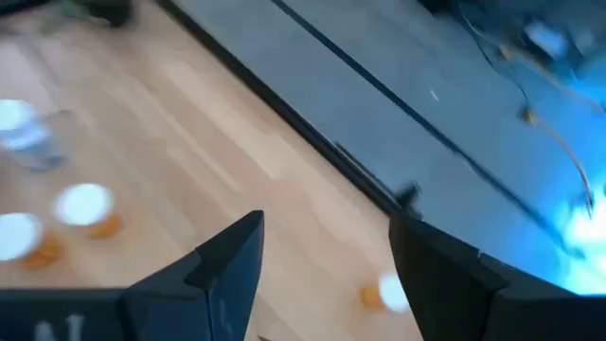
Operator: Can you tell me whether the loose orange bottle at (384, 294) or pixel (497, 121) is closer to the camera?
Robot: loose orange bottle at (384, 294)
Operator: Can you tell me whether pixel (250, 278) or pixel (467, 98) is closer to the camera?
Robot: pixel (250, 278)
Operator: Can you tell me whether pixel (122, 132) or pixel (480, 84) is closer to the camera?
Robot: pixel (122, 132)
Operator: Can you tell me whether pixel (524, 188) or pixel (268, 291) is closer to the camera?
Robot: pixel (268, 291)
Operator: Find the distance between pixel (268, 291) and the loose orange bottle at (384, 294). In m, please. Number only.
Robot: 0.158
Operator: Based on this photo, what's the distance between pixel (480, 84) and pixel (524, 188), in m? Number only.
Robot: 0.804
